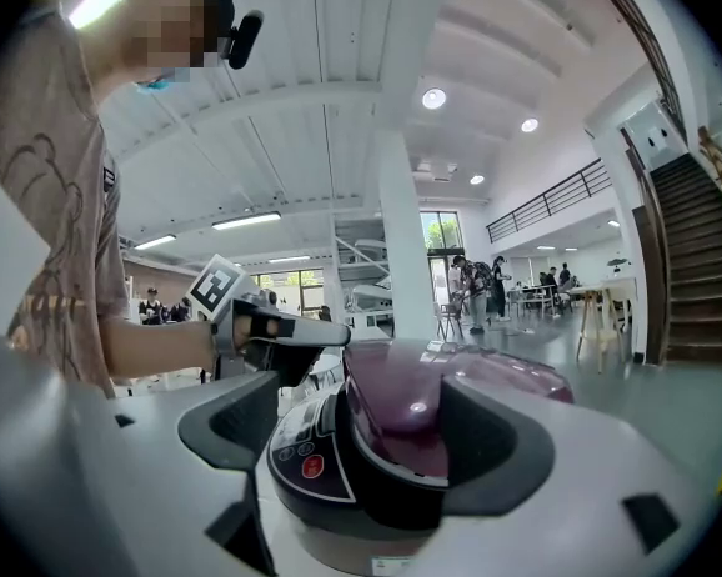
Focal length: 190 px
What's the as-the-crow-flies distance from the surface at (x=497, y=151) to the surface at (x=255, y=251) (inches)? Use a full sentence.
The real-world distance between the surface at (x=497, y=151) and the surface at (x=255, y=251) is approximately 353.7 in.

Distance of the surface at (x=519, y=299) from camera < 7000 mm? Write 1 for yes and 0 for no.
1

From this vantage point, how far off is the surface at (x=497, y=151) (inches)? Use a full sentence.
Seen from the camera, the surface at (x=497, y=151) lies at a depth of 200.6 in.

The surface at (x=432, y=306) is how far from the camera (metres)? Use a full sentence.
Looking through the camera, the surface at (x=432, y=306) is about 1.345 m away.

